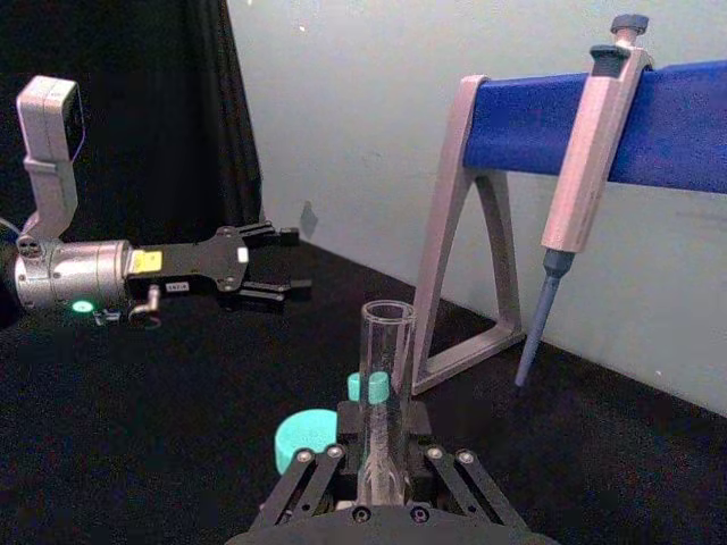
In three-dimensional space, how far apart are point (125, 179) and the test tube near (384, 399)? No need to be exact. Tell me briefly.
A string stretched from point (125, 179) to the test tube near (384, 399) would measure 90 centimetres.
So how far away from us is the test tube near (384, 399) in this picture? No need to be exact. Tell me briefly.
The depth of the test tube near (384, 399) is 14 centimetres.
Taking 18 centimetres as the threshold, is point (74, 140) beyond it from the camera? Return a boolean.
true
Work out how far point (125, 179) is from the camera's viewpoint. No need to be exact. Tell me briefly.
From the viewpoint of this photo, point (125, 179) is 87 centimetres away.
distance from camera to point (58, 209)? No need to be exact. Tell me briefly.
From where the picture was taken, point (58, 209) is about 31 centimetres away.
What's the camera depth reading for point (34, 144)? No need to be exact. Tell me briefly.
Relative to the camera, point (34, 144) sits at a depth of 27 centimetres.
